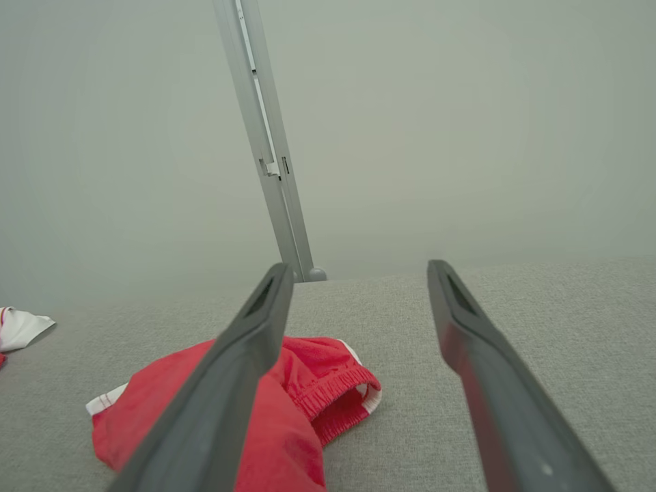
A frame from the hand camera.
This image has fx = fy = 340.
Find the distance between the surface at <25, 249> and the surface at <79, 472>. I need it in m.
Estimated: 0.910 meters.
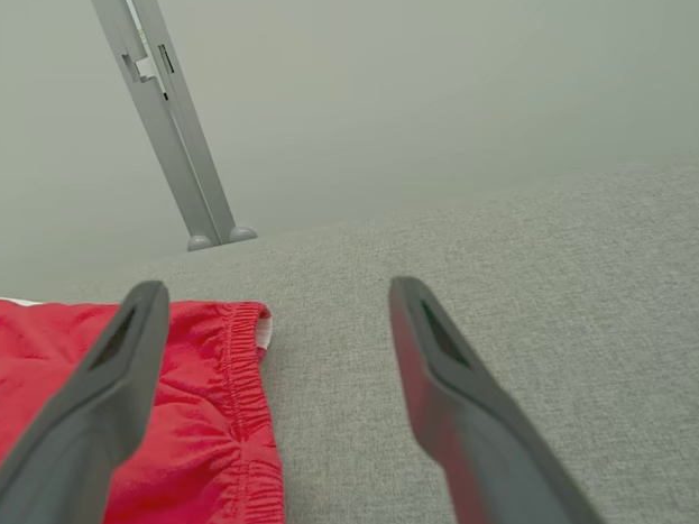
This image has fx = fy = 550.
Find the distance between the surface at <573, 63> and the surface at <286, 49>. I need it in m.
Estimated: 0.325 meters.
